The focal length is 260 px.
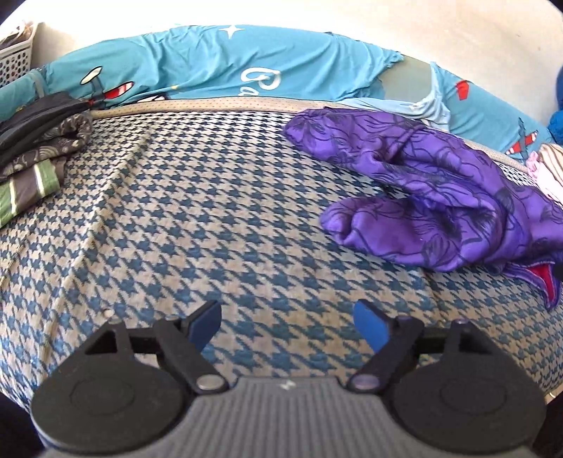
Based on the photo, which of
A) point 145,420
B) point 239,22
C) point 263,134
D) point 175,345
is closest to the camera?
point 145,420

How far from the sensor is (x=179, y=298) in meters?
0.180

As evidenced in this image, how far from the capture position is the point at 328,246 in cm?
23.8

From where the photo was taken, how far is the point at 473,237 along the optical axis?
0.184m

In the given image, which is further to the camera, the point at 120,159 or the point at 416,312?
the point at 120,159

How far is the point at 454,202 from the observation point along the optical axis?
209mm

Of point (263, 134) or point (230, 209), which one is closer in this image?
point (230, 209)

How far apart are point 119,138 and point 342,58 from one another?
439 millimetres

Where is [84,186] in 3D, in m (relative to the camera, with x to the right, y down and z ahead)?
(-0.262, -0.073, 0.258)

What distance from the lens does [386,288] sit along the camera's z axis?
0.679 ft

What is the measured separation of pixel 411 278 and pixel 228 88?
0.457 meters

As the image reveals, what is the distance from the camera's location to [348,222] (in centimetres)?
22.4

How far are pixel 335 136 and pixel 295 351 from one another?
0.820ft

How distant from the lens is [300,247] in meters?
0.231

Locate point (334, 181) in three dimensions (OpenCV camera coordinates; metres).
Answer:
(0.057, -0.075, 0.313)

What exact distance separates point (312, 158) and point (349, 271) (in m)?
0.183

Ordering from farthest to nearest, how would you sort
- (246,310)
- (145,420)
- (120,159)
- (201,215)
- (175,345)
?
(120,159) > (201,215) > (246,310) > (175,345) > (145,420)

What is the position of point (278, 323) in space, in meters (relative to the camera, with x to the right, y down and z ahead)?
(-0.006, 0.056, 0.176)

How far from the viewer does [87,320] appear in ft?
0.487

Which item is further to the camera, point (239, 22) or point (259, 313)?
point (239, 22)

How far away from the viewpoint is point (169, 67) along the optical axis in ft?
1.309

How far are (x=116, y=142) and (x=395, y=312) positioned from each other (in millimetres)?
438

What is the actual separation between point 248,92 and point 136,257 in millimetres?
395
